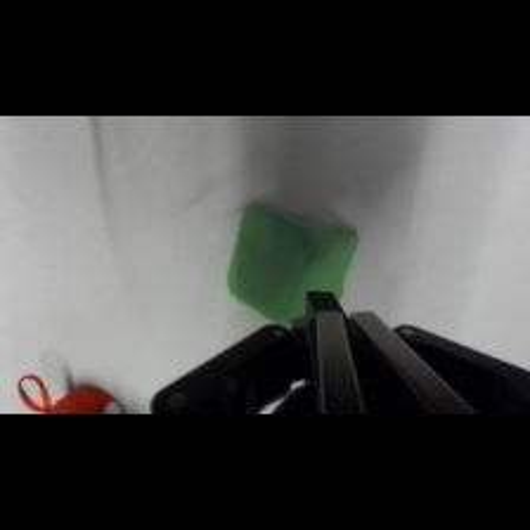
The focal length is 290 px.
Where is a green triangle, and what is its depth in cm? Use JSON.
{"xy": [289, 263], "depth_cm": 20.8}
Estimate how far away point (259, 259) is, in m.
0.217
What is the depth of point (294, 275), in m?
0.208
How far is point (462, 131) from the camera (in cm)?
22.3
